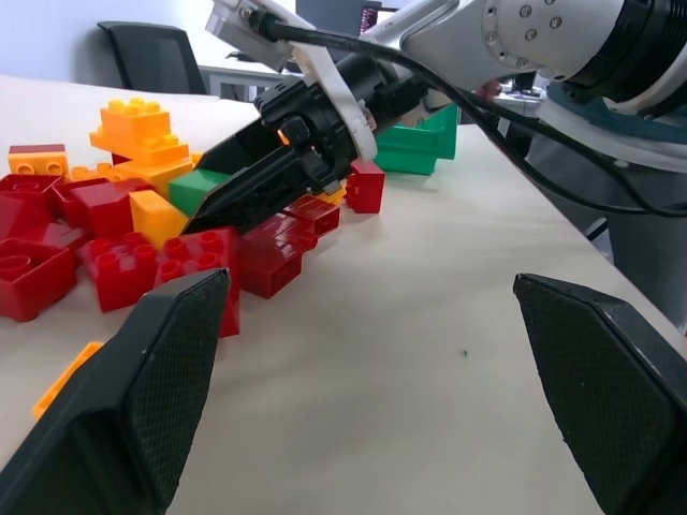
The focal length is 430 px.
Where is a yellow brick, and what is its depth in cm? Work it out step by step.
Position in the image: (161, 222)
Edges: (141, 232), (166, 199)
Size in pixels = sqrt((166 - 141)^2 + (232 - 199)^2) = 41 px
Actual size ≈ 2.2 cm
Depth = focal length * actual size / size in pixels = 430 * 2.2 / 41 = 23.1 cm
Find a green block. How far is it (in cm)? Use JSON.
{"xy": [189, 190], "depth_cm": 23.5}
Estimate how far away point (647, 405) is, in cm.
6.1
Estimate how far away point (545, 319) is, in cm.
8.9
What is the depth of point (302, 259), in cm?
26.1
